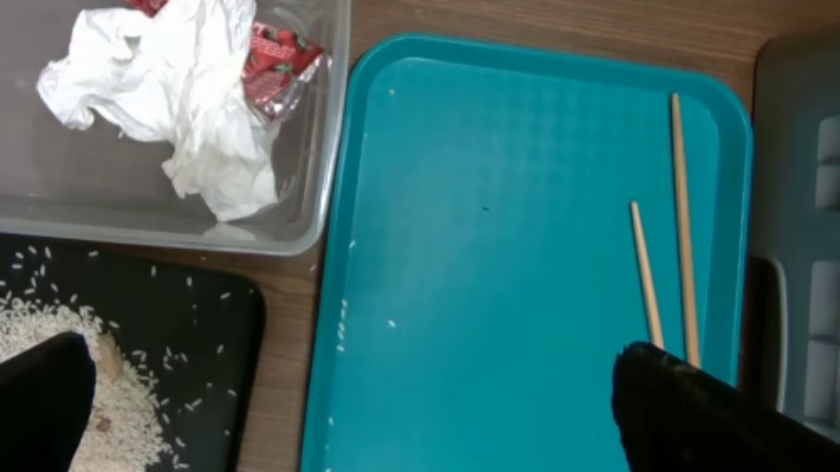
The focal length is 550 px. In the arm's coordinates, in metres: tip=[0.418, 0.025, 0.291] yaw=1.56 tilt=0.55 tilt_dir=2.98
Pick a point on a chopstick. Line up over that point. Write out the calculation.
Chopstick: at (635, 214)
Spot straight below the gripper: (315, 252)
Gap right in the image ~ 0.237 m
Gap up in the image ~ 0.031 m
Image right, in the arm's axes = (cos(yaw), sin(yaw)) = (cos(1.56), sin(1.56)) = (0.011, 1.000)
Image up, in the arm's axes = (-sin(yaw), cos(yaw)) = (-1.000, 0.011)
Move = gap right * image right + gap up * image up = 0.237 * (0.011, 1.000) + 0.031 * (-1.000, 0.011) = (-0.028, 0.237) m
Target = tip + move = (0.418, 0.025) + (-0.028, 0.237) = (0.390, 0.262) m
Distance to move = sqrt((-0.028)**2 + 0.237**2) = 0.239 m
Lined up before the move (within 0.02 m)? 0.239 >= 0.02, so no
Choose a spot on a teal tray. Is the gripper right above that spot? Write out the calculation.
Teal tray: at (506, 145)
Spot straight below the gripper: (315, 252)
Gap right in the image ~ 0.138 m
Gap up in the image ~ 0.079 m
Image right, in the arm's axes = (cos(yaw), sin(yaw)) = (cos(1.56), sin(1.56)) = (0.011, 1.000)
Image up, in the arm's axes = (-sin(yaw), cos(yaw)) = (-1.000, 0.011)
Move = gap right * image right + gap up * image up = 0.138 * (0.011, 1.000) + 0.079 * (-1.000, 0.011) = (-0.077, 0.139) m
Target = tip + move = (0.418, 0.025) + (-0.077, 0.139) = (0.341, 0.164) m
Distance to move = sqrt((-0.077)**2 + 0.139**2) = 0.159 m
Lined up (within 0.02 m)? 0.159 >= 0.02, so no
